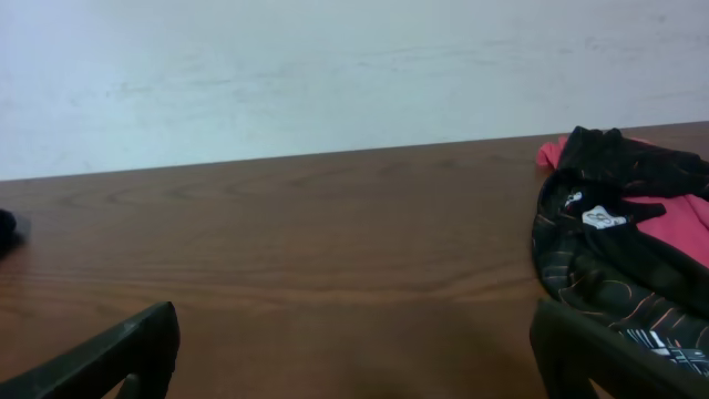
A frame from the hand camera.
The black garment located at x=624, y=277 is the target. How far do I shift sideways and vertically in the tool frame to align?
right by 213 millimeters and down by 102 millimeters
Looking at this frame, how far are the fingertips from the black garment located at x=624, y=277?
284 millimeters
